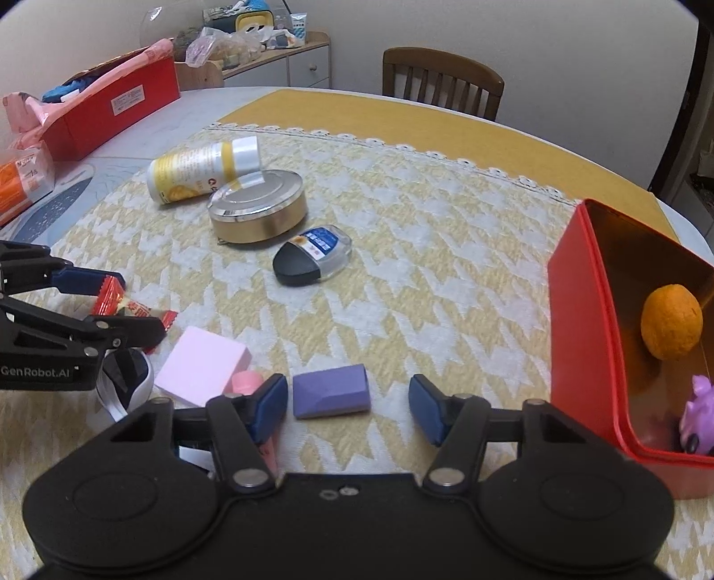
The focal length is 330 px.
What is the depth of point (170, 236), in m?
0.245
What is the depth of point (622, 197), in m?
0.319
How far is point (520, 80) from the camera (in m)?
0.798
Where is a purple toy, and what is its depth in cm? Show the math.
Location: (333, 391)
Endpoints: (326, 369), (333, 414)
Span in the image = √((333 - 326)² + (414 - 369)²) = 46 px
Actual span ≈ 2.2 cm
Distance from the camera = focal length × actual span / span in the image = 330 × 2.2 / 46 = 15.8 cm
